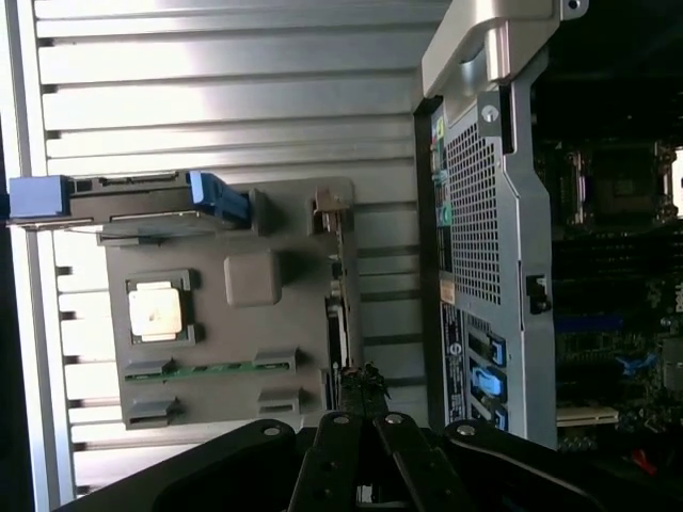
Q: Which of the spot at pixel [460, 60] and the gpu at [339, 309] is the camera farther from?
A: gpu at [339, 309]
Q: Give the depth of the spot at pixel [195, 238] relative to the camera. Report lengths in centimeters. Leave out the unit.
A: 36.5
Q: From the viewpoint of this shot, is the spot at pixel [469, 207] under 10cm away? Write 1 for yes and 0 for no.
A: 0
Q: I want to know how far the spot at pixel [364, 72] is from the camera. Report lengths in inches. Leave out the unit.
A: 14.6
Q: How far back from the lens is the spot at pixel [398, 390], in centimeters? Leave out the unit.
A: 38.2
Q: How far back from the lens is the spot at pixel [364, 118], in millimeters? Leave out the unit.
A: 374
